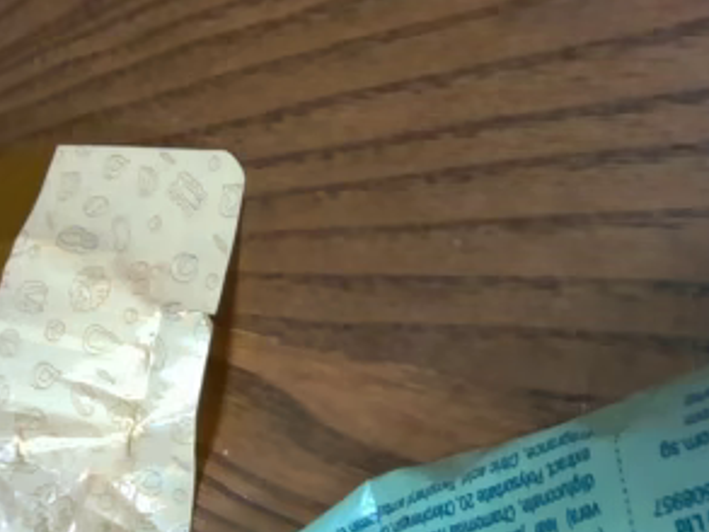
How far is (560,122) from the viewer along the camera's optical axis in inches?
3.76

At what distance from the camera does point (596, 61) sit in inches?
3.68

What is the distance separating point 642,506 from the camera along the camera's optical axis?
0.218ft

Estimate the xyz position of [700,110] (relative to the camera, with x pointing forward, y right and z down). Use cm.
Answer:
(8.6, 3.7, -1.7)

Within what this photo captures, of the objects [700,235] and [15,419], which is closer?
[700,235]

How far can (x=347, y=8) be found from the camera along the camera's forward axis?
0.119 metres

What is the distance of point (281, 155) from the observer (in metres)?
0.125

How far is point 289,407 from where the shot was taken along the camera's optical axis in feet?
0.393

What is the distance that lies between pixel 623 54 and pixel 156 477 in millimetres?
94

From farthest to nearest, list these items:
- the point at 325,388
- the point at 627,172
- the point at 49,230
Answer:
the point at 49,230, the point at 325,388, the point at 627,172

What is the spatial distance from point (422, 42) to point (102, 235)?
0.063 metres

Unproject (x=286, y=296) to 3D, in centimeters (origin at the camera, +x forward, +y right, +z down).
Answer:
(12.2, -1.1, 0.5)

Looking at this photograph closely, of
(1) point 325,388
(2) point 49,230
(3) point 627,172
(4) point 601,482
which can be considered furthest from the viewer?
(2) point 49,230

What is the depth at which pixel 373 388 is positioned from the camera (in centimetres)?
11.0

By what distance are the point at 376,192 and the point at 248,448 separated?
4.6 centimetres

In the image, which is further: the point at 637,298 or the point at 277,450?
the point at 277,450

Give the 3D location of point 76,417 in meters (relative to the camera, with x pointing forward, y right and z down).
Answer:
(0.125, -0.045, 0.025)

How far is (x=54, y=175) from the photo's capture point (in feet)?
0.475

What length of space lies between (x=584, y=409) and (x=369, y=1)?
0.066 meters

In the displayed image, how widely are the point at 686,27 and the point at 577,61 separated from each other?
0.49 inches

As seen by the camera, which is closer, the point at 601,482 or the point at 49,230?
the point at 601,482

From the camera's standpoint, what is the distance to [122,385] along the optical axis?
0.125 metres
